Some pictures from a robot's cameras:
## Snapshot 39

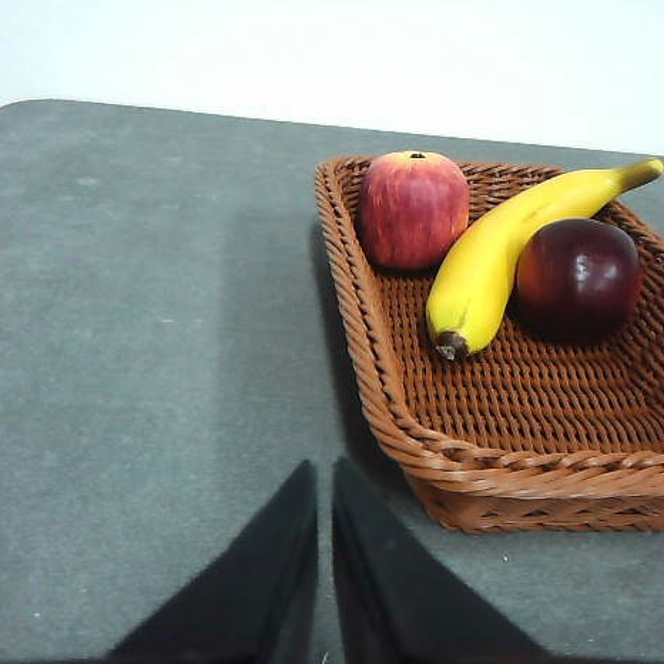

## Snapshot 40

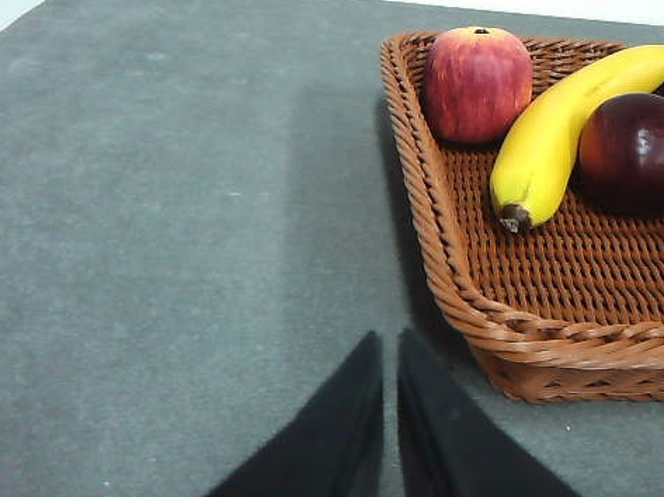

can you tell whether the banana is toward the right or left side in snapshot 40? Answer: right
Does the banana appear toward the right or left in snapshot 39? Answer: right
